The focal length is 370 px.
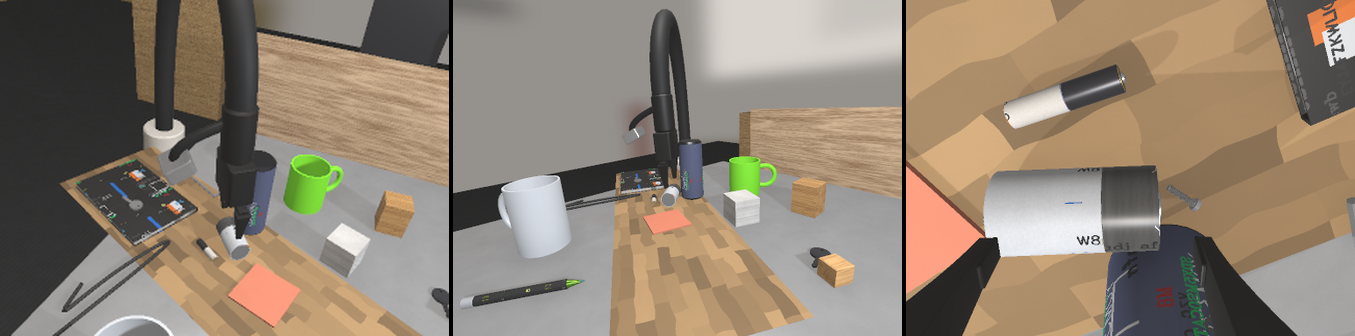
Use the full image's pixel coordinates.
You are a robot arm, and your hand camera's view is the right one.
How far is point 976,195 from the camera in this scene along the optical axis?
0.527 ft

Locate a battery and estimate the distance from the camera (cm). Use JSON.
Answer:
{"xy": [1074, 210], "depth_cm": 12.8}

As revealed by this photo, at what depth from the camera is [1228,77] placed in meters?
0.138

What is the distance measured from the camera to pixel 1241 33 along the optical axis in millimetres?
132

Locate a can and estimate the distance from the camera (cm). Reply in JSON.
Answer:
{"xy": [1157, 311], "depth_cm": 11.9}

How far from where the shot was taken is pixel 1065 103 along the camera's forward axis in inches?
5.21

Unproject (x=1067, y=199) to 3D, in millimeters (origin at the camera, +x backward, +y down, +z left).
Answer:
(-129, 11, 22)

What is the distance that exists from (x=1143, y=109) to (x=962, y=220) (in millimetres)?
92

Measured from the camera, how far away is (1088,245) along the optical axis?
133 mm

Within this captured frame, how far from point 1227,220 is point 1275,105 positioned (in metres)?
0.055

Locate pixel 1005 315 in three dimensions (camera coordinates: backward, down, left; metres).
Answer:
(-0.191, 0.076, 0.064)

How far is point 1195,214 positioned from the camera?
0.541 feet

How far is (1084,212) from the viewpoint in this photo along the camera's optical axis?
0.419ft

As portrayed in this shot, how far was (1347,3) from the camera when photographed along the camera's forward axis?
0.118m

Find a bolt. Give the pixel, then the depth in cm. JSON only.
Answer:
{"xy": [1186, 199], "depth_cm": 15.7}
